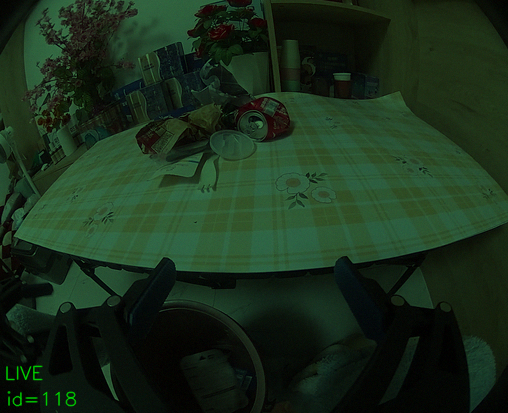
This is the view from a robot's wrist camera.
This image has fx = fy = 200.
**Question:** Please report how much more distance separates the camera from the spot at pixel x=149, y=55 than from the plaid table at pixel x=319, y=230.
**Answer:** 16.8in

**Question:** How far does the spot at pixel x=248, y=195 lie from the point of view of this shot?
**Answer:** 8.4in

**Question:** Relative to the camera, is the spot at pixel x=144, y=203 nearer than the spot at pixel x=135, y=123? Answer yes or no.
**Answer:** yes

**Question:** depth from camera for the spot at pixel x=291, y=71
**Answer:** 21.1in

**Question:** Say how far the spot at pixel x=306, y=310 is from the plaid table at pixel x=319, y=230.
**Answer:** 19.7in

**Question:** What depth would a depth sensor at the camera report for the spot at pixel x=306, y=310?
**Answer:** 21.6in

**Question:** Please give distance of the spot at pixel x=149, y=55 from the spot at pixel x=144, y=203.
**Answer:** 32.1in

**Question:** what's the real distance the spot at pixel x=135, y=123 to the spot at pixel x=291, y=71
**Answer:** 30.8in

